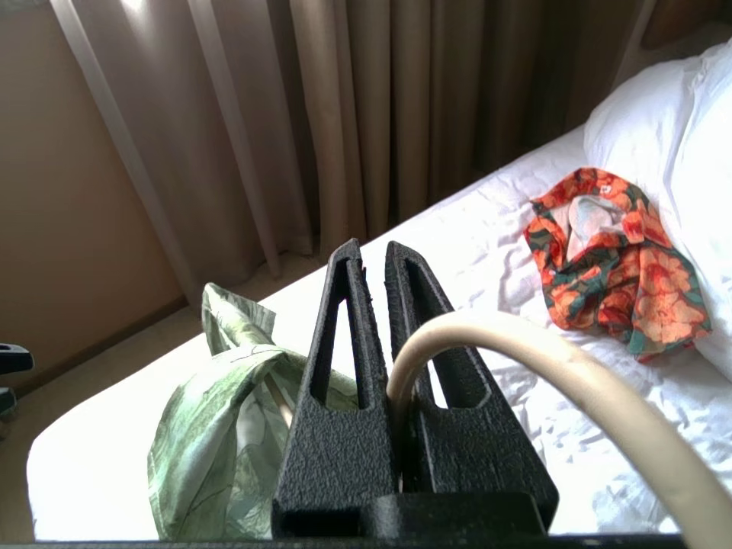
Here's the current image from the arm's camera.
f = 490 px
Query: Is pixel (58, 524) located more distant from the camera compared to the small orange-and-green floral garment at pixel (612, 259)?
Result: No.
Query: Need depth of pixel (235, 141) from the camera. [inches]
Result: Approx. 65.5 in.
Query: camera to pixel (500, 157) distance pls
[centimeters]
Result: Approx. 216.5 cm.
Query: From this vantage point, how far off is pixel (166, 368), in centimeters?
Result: Approx. 88.7 cm.
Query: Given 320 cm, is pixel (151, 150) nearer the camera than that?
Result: Yes.
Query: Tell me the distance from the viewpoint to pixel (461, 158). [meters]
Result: Approx. 2.057 m.
